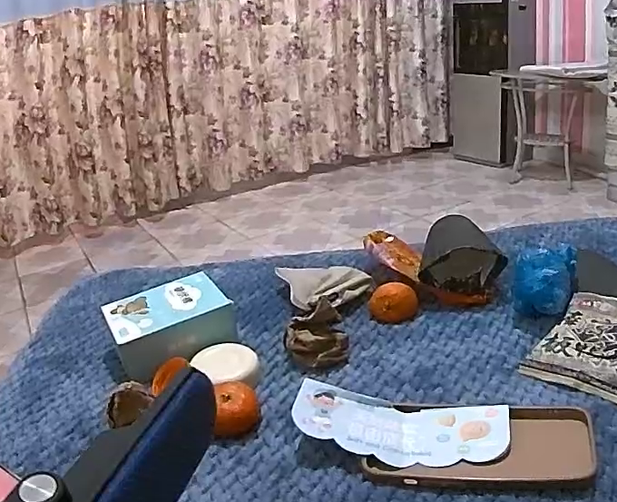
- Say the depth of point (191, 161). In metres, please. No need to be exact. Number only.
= 2.6
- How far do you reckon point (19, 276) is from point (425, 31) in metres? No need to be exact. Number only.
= 2.5
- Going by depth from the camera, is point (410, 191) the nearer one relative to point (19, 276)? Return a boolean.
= false
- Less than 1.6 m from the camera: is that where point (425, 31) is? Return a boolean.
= false
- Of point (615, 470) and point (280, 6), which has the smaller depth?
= point (615, 470)
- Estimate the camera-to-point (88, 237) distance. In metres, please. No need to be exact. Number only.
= 2.4
